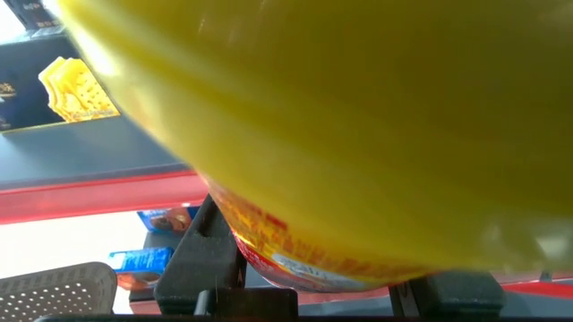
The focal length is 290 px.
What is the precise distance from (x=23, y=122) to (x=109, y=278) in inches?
8.22

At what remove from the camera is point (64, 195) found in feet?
0.94

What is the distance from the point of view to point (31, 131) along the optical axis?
33.1 centimetres

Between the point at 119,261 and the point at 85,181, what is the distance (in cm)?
29.8

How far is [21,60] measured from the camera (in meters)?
0.28

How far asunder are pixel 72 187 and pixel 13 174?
0.211 feet

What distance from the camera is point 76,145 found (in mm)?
310

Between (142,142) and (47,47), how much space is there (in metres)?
0.12

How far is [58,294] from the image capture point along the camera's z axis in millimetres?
260

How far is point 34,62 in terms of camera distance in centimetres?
28.0

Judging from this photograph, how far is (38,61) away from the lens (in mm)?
280

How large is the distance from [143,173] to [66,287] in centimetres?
11.8

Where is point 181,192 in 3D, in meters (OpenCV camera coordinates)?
(-0.104, 0.028, 0.293)

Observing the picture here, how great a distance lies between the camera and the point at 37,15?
1.215ft

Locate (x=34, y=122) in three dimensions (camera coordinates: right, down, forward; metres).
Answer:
(-0.279, -0.048, 0.326)

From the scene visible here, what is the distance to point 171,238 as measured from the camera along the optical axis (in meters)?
0.59

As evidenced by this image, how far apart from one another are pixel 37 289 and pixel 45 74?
201mm

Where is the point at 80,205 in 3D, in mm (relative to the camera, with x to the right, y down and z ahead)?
(-204, 40, 292)
